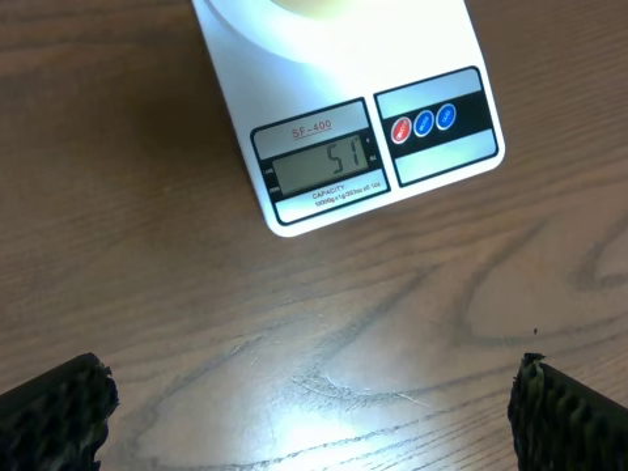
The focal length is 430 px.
lateral/vertical alignment correction for the display at (332, 161) -> right 10 millimetres, up 5 millimetres
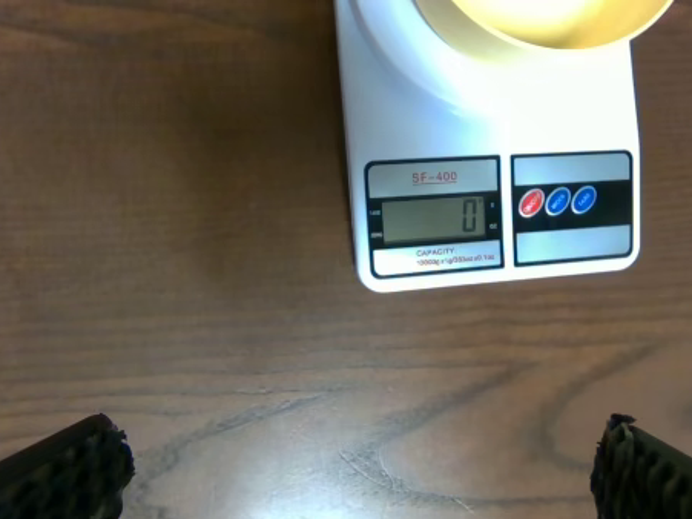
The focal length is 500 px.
lateral/vertical alignment correction for the yellow scoop at (488, 28) -> right 44 millimetres, up 74 millimetres
